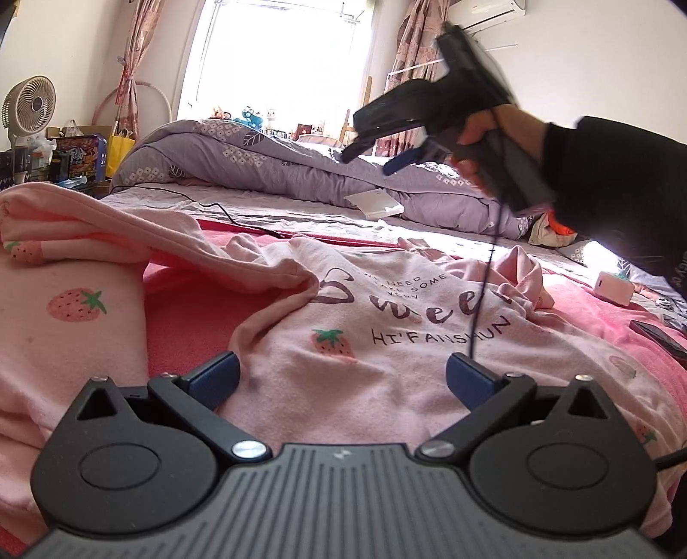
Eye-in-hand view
1. Estimate the real-world distance between the spot at pixel <344, 83> and the spot at pixel <574, 256>.
~2605 millimetres
2. Which lies at a shorter distance from the camera: the spot at pixel <471, 433> or the spot at pixel <574, 256>?
The spot at pixel <471, 433>
3. Looking at this photo, what's the depth of the spot at pixel <537, 289>?
~355 millimetres
4. How far away from the viewer does the spot at pixel <344, 83> sit?
~2672 millimetres
5. does the spot at pixel <335, 175> sit further than 420 millimetres away from the lens
True or false?
True
6. From the camera's point of view, is the spot at pixel <448, 102> or the spot at pixel <371, 7> farther away?
The spot at pixel <371, 7>
7. distance the spot at pixel <471, 433> and the spot at pixel <537, 289>
~361 millimetres
